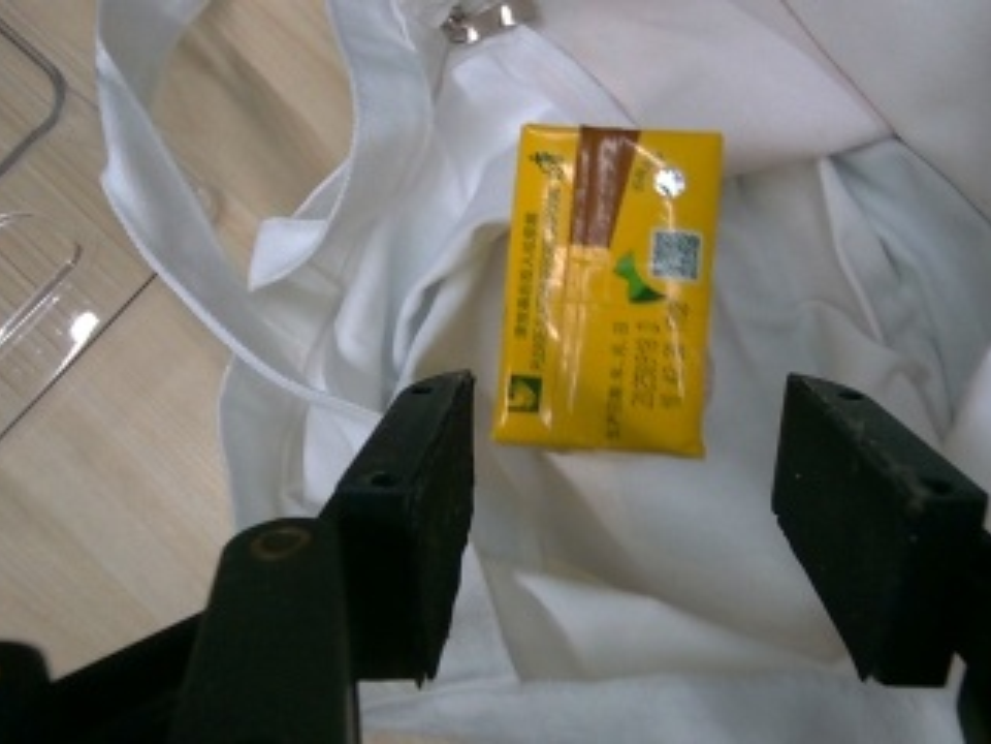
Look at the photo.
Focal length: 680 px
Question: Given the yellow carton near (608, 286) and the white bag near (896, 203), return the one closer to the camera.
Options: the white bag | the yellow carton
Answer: the yellow carton

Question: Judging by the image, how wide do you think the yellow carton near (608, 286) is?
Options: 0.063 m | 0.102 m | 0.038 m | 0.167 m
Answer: 0.038 m

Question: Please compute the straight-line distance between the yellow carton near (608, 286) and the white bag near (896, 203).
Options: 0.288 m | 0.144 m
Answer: 0.144 m

